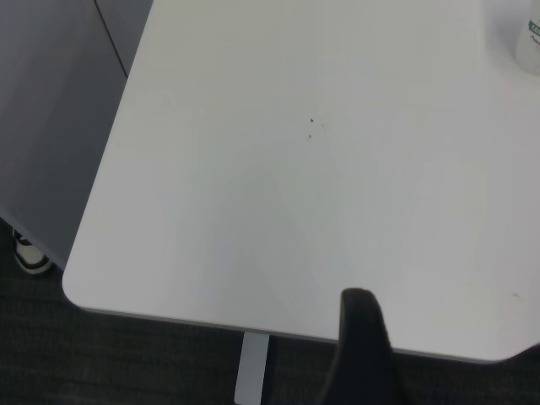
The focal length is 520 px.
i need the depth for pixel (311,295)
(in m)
0.478 m
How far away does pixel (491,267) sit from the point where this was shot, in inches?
19.1 in
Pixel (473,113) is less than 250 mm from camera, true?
no
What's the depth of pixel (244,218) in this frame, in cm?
51.7 cm
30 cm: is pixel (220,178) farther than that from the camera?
yes
